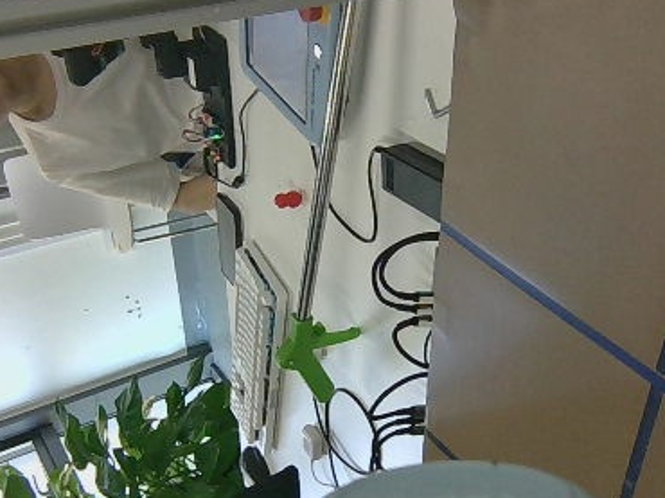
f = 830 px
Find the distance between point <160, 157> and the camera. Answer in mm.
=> 1642 millimeters
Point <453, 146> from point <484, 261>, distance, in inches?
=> 3.7 inches
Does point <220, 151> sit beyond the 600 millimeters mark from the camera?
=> yep
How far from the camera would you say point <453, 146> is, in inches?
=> 25.9 inches
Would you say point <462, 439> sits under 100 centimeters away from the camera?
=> yep
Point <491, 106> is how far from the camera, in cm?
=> 60.5 centimeters
